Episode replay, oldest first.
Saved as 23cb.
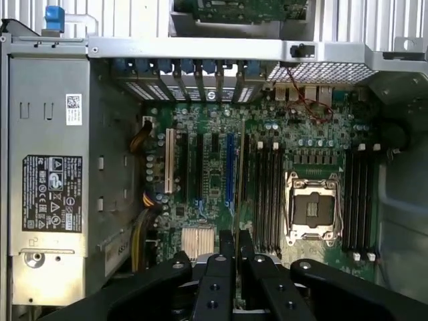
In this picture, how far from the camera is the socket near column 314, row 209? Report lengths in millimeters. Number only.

361

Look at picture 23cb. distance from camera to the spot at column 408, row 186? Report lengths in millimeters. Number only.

311

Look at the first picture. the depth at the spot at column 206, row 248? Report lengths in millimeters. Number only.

361

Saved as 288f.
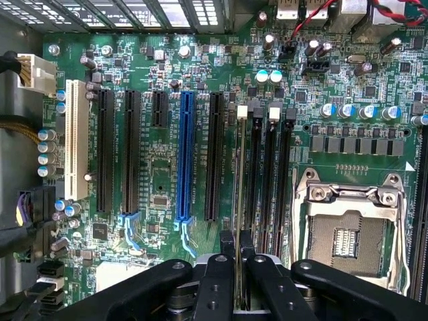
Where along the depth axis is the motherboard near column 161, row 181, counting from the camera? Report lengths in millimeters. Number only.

196

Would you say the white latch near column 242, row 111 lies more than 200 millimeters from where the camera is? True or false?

false

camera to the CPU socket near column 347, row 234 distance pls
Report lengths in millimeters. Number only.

182

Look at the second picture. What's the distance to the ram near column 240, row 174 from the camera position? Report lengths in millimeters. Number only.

183

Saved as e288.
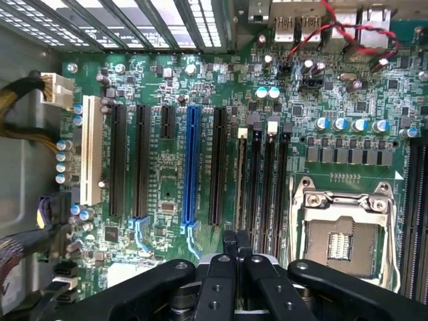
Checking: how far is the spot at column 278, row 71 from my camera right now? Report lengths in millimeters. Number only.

187

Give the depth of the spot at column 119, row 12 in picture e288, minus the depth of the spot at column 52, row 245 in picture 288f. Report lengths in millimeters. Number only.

-47

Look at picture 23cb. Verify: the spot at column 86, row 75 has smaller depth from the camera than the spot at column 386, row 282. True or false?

true

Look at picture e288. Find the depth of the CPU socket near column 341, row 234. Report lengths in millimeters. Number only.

196

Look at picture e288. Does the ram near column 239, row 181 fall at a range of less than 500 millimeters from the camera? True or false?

true

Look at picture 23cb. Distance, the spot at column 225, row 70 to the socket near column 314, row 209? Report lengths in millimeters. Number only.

226

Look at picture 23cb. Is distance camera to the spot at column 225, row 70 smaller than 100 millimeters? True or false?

false

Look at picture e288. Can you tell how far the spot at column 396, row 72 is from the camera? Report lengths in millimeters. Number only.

189

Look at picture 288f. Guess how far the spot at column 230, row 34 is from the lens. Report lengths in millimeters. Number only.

186

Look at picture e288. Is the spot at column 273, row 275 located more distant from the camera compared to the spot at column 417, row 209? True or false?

false

